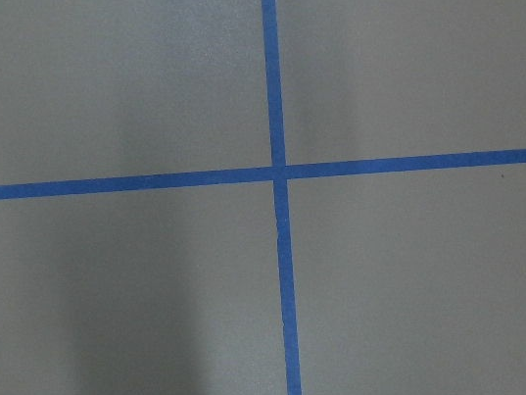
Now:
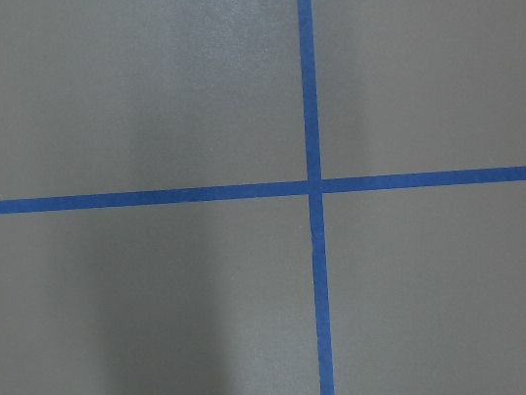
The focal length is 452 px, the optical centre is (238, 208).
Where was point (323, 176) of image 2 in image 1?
[288, 162]
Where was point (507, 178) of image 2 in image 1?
[470, 163]
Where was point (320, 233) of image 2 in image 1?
[285, 219]
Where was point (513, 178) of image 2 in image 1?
[475, 163]
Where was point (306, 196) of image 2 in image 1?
[270, 182]
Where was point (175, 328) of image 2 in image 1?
[140, 317]
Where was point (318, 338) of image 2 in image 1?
[284, 325]
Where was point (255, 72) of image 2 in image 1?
[218, 57]
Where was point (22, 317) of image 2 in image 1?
out of view
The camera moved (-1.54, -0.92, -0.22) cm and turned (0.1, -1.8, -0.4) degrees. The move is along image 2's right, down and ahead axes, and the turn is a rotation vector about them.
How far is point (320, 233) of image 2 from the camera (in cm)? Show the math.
Match in image 1: (285, 219)
Lens distortion: small
With the camera's turn undone = (285, 219) rotated by (-0.1, 1.8, 0.4) degrees = (299, 220)
Parallax in x = 299 - 320 = -21 px
Pixels from centre = 299 - 238 = 61 px
Depth = (focal length * move right - pixels from centre * move ahead) / parallax = (452 * (-1.54) - 61 * (-0.22)) / (-21) = (-696.08 - (-13.42)) / (-21) = -682.66 / (-21) = 32.5 cm
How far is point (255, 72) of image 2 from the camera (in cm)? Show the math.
Match in image 1: (218, 57)
Lens distortion: small
With the camera's turn undone = (218, 57) rotated by (-0.1, 1.8, 0.4) degrees = (233, 58)
Parallax in x = 233 - 255 = -22 px
Pixels from centre = 233 - 238 = -5 px
Depth = (focal length * move right - pixels from centre * move ahead) / parallax = (452 * (-1.54) - (-5) * (-0.22)) / (-22) = (-696.08 - 1.1) / (-22) = -697.18 / (-22) = 31.7 cm
